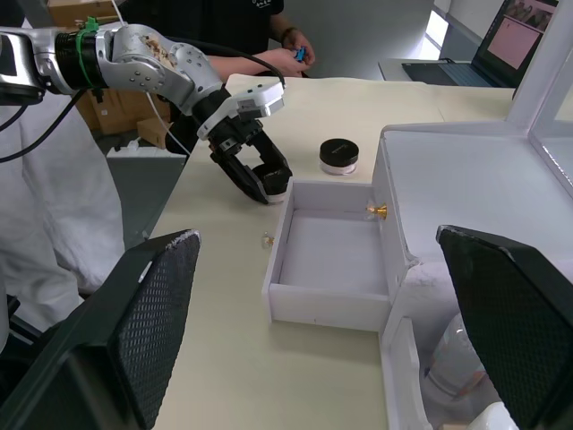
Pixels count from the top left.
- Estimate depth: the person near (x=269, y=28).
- around 42.5 in
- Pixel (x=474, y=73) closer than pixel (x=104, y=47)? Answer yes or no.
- no
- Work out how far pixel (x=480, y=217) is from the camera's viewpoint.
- around 9.7 in
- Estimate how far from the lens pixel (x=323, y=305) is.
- around 11.4 in
